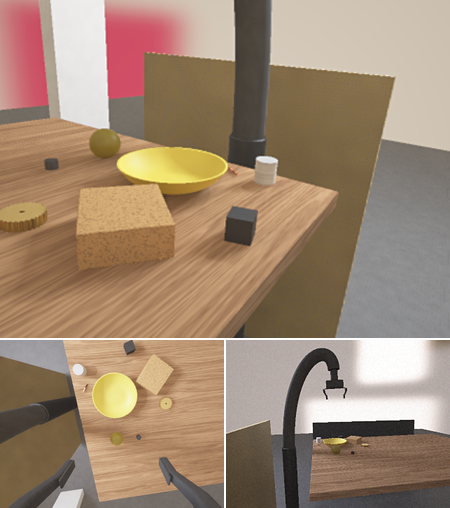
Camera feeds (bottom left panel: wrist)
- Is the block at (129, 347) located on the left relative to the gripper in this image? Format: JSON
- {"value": false}
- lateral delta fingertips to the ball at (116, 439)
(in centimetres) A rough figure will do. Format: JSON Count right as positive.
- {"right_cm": -2}
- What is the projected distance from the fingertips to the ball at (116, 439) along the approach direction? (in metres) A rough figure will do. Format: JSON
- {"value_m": 0.28}
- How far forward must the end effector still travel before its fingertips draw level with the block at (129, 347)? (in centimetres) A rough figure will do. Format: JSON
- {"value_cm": 31}
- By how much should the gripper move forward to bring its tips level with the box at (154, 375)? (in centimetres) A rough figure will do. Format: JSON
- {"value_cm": 31}
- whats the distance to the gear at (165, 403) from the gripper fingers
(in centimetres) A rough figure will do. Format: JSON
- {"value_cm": 38}
